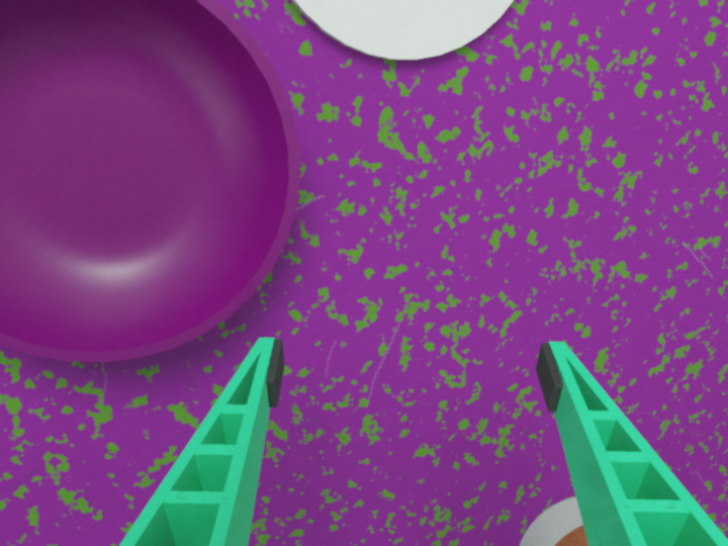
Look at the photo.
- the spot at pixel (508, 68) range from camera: 0.198 metres.
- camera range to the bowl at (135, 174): 0.173 metres.
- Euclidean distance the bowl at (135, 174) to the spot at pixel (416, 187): 0.085 metres.
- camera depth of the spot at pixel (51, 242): 0.172 metres.
